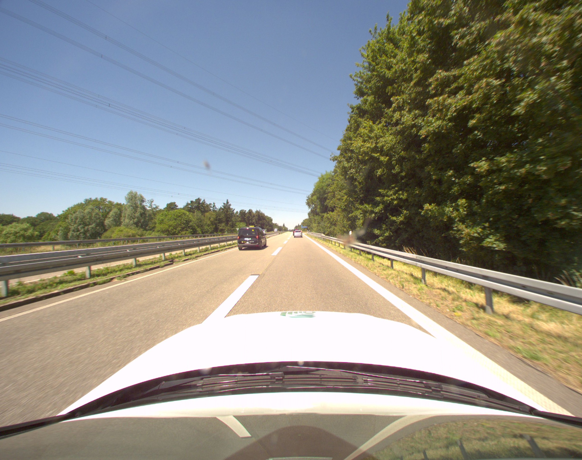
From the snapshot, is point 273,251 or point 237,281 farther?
point 273,251

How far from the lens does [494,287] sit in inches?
143

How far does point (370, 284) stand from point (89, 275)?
8902 mm

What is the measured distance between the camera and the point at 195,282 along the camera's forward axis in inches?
263

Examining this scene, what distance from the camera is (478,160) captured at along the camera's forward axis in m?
6.53

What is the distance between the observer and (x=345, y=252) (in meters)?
14.4

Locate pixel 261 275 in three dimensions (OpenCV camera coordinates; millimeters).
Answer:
(-1191, 1604, 7638)

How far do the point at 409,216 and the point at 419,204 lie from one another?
68cm

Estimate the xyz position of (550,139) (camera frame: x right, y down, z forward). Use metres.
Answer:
(5.29, -1.82, 4.51)

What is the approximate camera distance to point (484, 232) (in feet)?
19.0

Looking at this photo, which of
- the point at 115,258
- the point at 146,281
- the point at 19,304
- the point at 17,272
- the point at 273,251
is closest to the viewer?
the point at 19,304

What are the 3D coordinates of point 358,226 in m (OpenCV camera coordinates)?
(3.97, -0.13, 13.63)

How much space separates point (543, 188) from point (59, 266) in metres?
12.7

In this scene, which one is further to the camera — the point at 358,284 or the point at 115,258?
the point at 115,258

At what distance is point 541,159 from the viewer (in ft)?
14.0

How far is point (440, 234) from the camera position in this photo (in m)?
8.59

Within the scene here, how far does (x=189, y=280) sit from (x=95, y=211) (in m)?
91.6

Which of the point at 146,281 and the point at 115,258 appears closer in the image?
the point at 146,281

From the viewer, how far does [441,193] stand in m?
8.21

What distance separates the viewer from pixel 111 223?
74485 millimetres

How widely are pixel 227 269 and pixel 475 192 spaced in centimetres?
928

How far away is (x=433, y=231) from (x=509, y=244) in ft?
10.7

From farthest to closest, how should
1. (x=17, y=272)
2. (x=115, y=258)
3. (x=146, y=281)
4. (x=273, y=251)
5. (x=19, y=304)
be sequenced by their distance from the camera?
(x=273, y=251) → (x=115, y=258) → (x=146, y=281) → (x=17, y=272) → (x=19, y=304)
